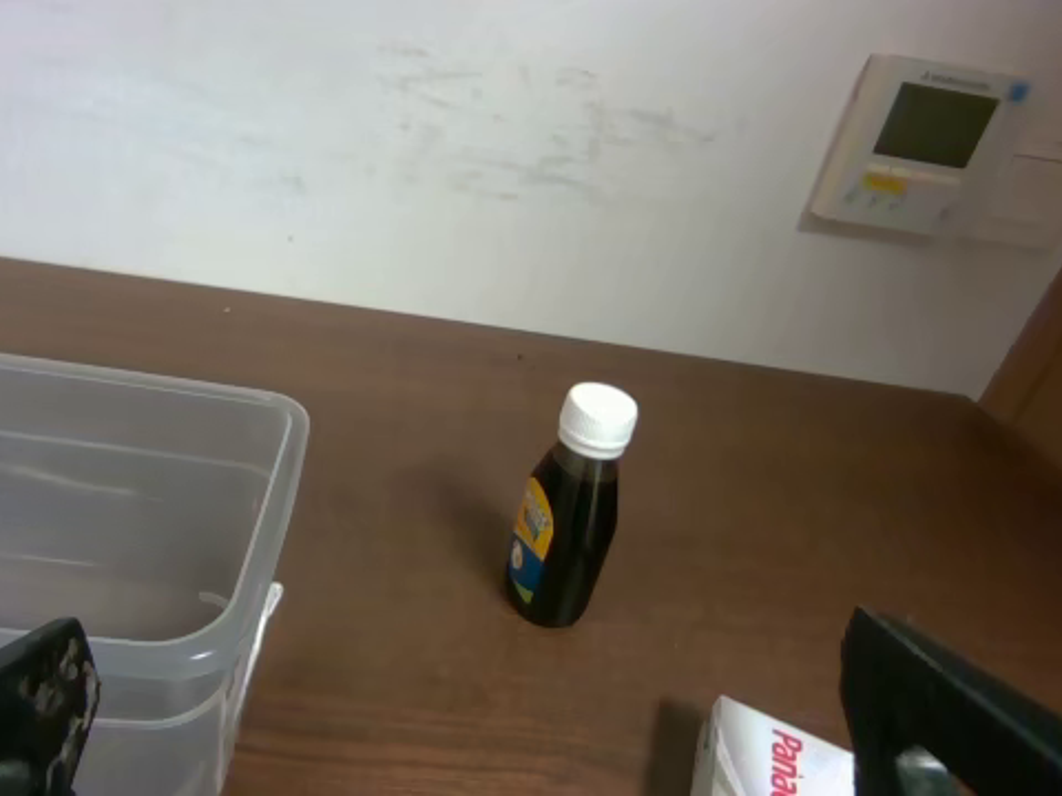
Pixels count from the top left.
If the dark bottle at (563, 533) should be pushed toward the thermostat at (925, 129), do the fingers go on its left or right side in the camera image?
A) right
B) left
B)
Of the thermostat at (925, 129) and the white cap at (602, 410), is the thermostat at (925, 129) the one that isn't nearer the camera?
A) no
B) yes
B)
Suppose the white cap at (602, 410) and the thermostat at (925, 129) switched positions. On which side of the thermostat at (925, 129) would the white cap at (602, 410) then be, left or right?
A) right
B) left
A)
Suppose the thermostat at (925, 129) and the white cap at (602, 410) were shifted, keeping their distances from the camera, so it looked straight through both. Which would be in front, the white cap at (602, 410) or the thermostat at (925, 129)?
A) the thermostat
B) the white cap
B)
